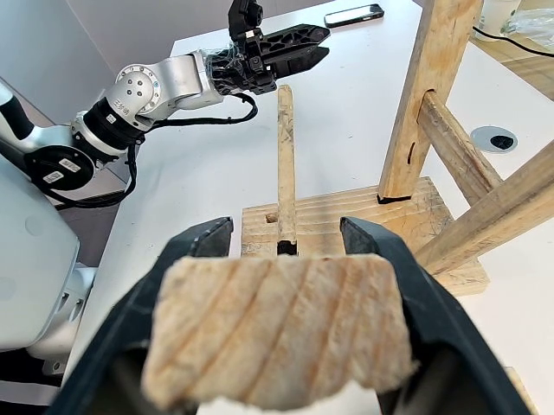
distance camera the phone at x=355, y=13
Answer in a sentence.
The z-distance from the camera to the phone at x=355, y=13 is 714 millimeters.
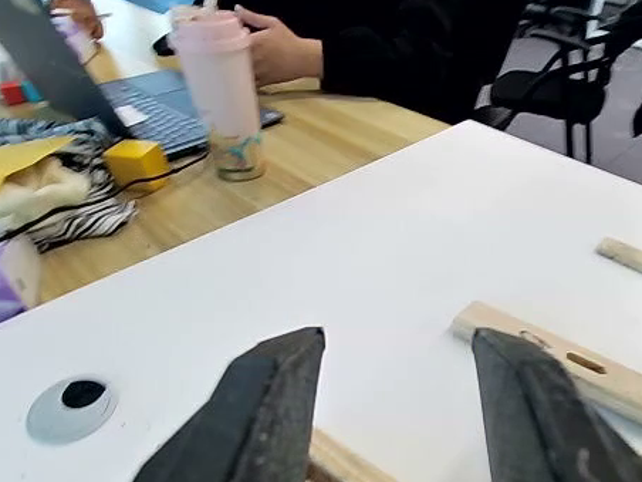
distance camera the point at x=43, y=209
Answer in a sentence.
The z-distance from the camera to the point at x=43, y=209 is 466 millimeters.
